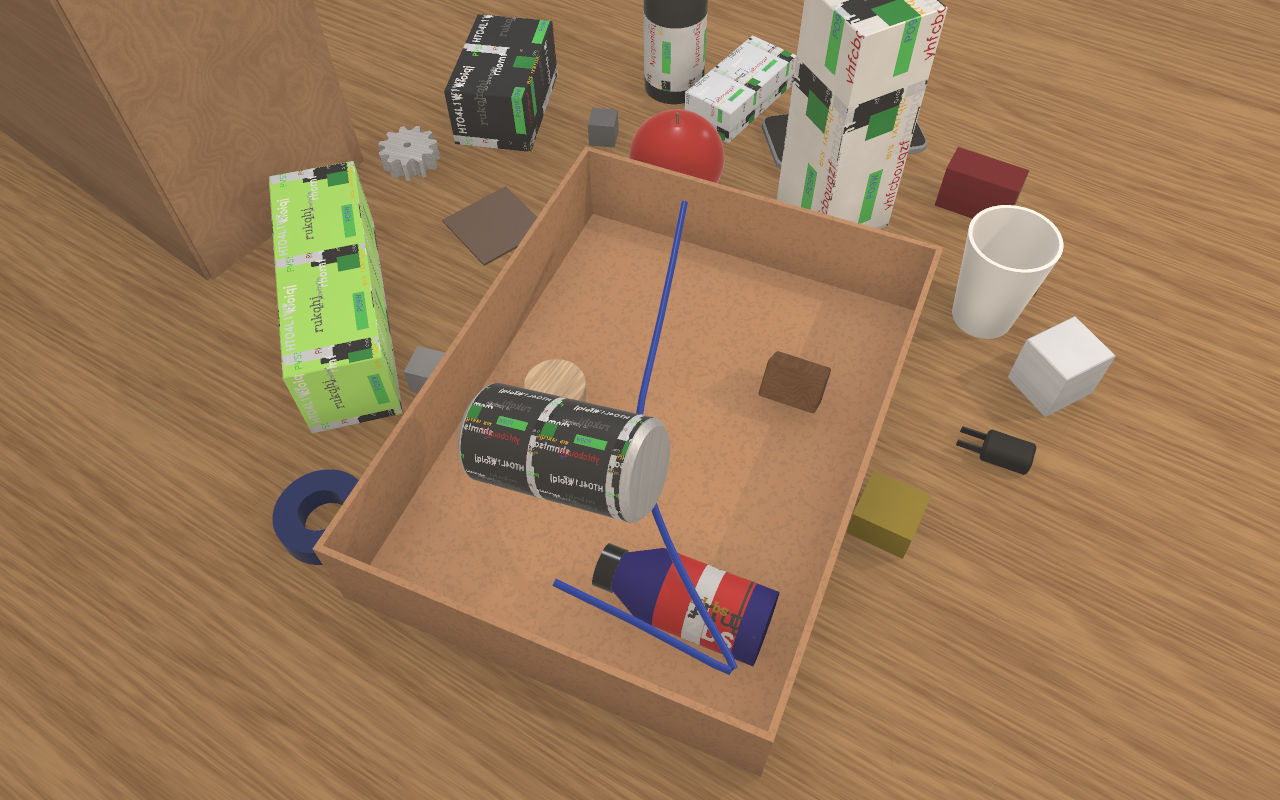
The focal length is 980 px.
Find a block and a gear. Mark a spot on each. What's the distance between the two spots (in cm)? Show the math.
Block: at (979, 183), depth ≈ 83.1 cm
Gear: at (409, 153), depth ≈ 89.2 cm
Offset across the image ≈ 50.2 cm
Depth offset = 89.2 - 83.1 = 6.1 cm
Total distance = √(offset across the image² + depth offset²) = √(50.2² + 6.1²) = 50.6 cm
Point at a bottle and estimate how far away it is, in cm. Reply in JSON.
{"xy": [675, 608], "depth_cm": 60.9}
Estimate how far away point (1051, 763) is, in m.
0.598
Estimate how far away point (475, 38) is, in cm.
91.9
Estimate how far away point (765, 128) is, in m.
0.923
